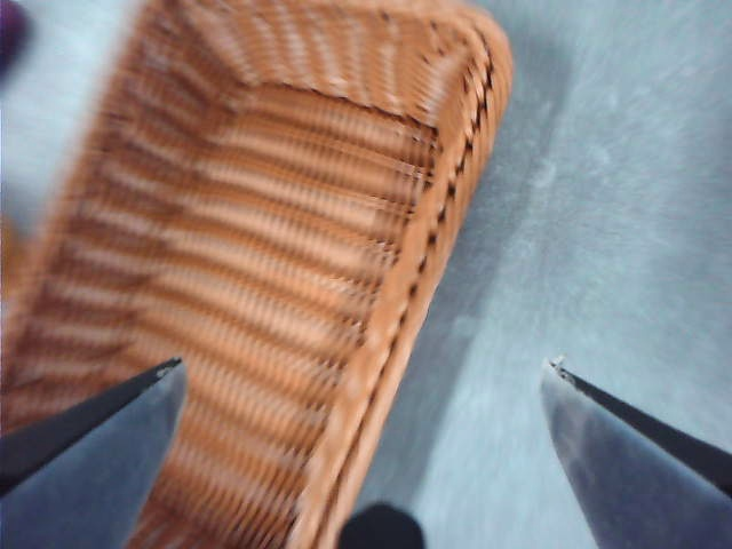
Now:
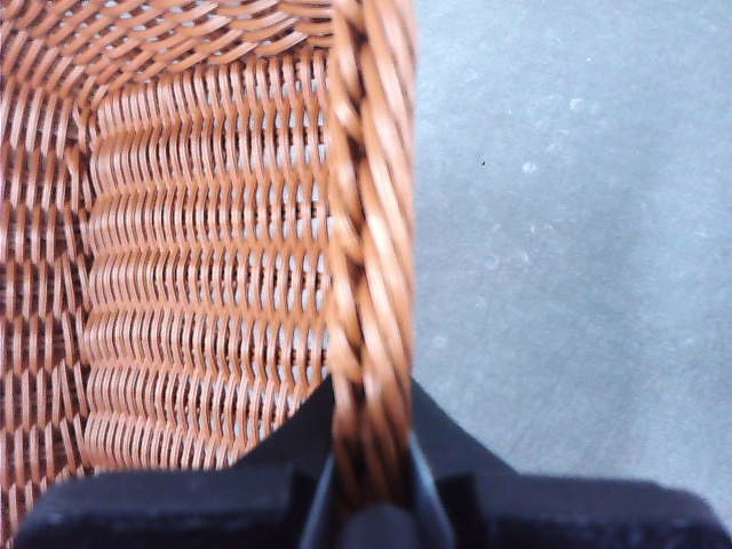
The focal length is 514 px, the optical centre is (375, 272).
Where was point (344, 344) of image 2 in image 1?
moved
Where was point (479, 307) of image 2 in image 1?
[527, 258]
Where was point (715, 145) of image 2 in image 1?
out of view
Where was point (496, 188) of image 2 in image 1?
[543, 31]
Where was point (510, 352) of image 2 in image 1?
[586, 333]
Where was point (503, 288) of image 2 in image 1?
[567, 220]
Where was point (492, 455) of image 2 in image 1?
on the gripper
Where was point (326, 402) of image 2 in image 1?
on the gripper
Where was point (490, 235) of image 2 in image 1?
[537, 123]
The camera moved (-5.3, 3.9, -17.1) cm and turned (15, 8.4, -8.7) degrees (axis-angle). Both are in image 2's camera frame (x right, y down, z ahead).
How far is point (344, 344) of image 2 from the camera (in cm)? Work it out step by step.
Match in image 1: it moved, so can't triangulate
Depth ≈ 8.8 cm
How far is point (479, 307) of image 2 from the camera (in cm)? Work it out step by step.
Match in image 1: (527, 258)
Lens distortion: small
With the camera's turn undone = (527, 258) rotated by (-15, -8.4, 8.7) degrees = (441, 411)
Shift in y = 411 - 307 = 104 px
Pixels from centre = 411 - 272 = 139 px
Depth = (focal length · move down - pixels from centre · move ahead) / shift = (514 · 3.9 - 139 · (-17.1)) / 104 = (2004.6 - (-2376.9)) / 104 = 4381.5 / 104 = 42.1 cm
